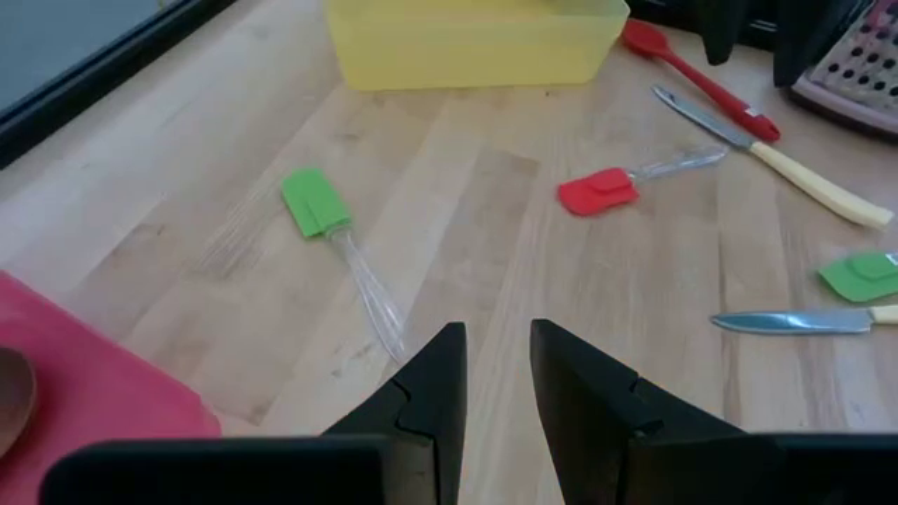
1. In a camera coordinate system whose z axis points into the scene, would the brown spoon at <17, 372> sit at a lower z than the knife blade at <843, 202>?
yes
2. If you nudge a selection box from the knife blade at <843, 202> to the brown spoon at <17, 372> on this image using arrow keys, do you press left or right?
left
3. When the brown spoon at <17, 372> is pulled away from the knife blade at <843, 202>, which side of the brown spoon at <17, 372> goes first, left or right?
left
4. Assuming the knife blade at <843, 202> and the brown spoon at <17, 372> were identical in real size, which would cover more pixels, the brown spoon at <17, 372> or the knife blade at <843, 202>?
the brown spoon
